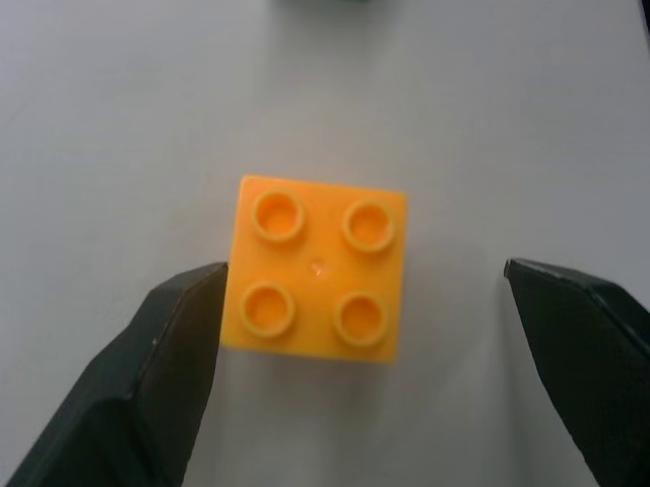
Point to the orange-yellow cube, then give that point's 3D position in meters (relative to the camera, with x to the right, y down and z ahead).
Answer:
(316, 268), at (-0.002, 0.005, 0.080)

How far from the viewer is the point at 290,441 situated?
0.101 metres

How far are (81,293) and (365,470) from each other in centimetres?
8.8

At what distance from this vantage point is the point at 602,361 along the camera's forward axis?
0.222 feet

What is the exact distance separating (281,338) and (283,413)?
35mm

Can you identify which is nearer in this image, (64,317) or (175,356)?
(175,356)

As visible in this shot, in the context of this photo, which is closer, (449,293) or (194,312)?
(194,312)

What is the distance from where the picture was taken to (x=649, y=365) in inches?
2.31

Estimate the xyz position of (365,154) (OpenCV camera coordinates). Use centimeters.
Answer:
(1.1, -2.5, 11.2)

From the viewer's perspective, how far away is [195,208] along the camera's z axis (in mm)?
109

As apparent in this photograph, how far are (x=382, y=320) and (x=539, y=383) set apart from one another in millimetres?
56

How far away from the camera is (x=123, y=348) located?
0.063m

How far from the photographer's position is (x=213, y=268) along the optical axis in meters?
0.095

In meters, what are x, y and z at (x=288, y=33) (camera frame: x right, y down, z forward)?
(-0.011, -0.062, 0.116)

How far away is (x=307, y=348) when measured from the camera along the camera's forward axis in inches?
3.04

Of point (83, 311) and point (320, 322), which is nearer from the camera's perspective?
point (320, 322)

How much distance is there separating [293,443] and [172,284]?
0.052 m

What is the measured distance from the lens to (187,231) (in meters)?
0.108
